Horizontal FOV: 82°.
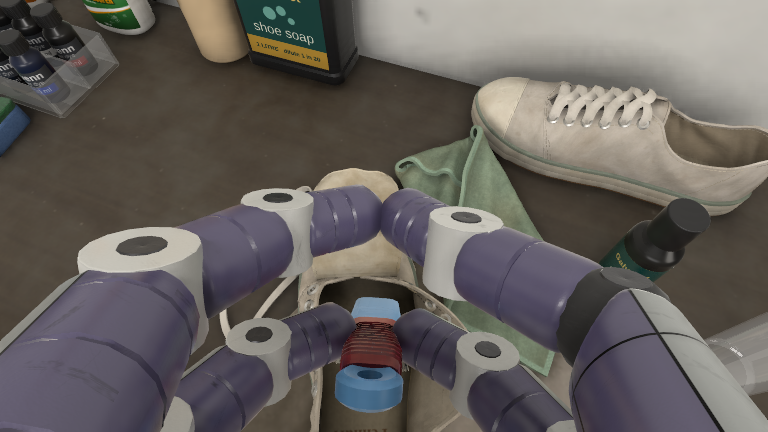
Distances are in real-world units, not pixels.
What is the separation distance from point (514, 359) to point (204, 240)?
12.6 cm

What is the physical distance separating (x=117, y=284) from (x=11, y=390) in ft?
0.101

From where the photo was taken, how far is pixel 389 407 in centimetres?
14.1

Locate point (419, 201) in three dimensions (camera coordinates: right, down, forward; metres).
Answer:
(0.014, -0.006, 0.170)

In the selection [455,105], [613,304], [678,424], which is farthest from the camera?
[455,105]

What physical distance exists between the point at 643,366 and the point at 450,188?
0.344 m

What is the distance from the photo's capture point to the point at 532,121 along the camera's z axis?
427mm

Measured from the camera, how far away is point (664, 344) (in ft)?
0.278

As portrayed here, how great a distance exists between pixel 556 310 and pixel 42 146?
0.566 meters

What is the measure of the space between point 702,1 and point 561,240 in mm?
229

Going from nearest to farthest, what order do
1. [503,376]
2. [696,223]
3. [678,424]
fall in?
[678,424] < [503,376] < [696,223]

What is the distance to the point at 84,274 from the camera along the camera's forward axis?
98 millimetres

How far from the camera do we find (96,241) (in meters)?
0.113

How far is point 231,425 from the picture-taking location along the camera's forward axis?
5.88 inches

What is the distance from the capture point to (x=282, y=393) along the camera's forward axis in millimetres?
181

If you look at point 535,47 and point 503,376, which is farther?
point 535,47

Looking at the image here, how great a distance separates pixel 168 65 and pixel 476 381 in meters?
0.545

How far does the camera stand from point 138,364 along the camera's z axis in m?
0.078

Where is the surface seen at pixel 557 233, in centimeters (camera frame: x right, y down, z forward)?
(16.5, 1.7, 41.9)

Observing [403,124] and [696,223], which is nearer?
[696,223]

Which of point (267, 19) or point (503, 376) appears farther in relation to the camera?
point (267, 19)

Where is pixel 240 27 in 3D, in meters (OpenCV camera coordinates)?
(-0.169, -0.222, 0.520)

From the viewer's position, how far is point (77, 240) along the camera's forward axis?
42.2 centimetres
